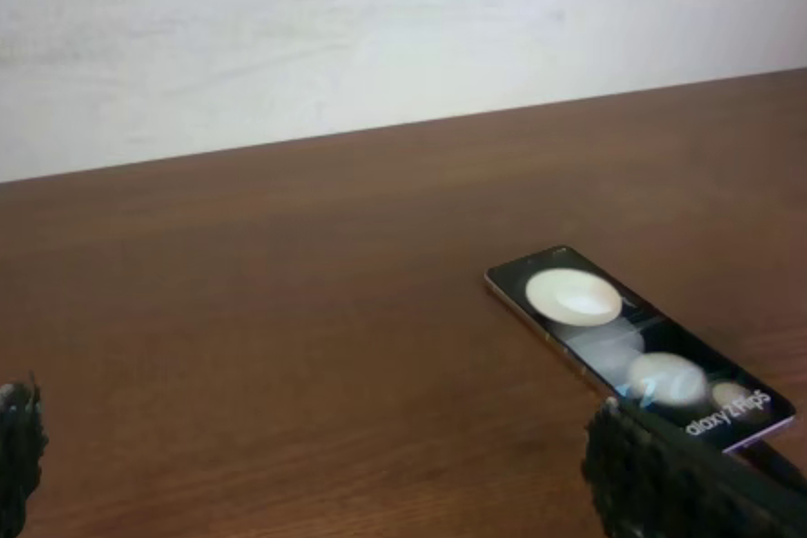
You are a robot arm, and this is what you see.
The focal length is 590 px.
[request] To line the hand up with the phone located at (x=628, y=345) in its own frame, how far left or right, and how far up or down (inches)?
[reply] right by 6.7 in; down by 5.4 in
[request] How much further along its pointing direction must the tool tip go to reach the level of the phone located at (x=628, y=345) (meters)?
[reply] 0.194 m
